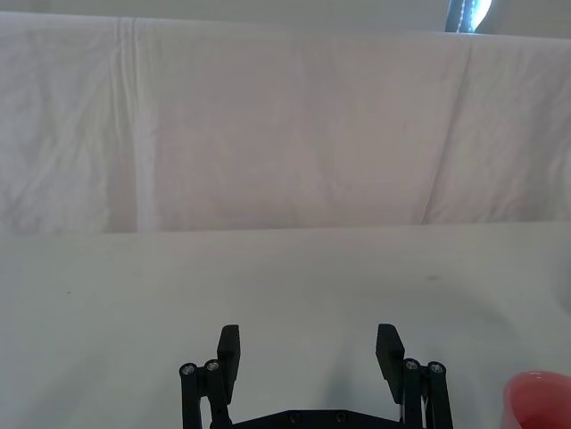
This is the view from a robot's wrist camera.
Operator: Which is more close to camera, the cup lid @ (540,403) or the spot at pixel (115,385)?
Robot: cup lid @ (540,403)
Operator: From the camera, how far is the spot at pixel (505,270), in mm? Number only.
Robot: 483
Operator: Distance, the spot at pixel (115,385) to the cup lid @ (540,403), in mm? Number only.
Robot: 329
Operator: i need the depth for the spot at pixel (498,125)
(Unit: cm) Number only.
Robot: 61
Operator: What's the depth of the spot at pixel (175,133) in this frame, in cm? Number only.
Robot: 55
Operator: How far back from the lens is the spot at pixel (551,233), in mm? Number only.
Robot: 596
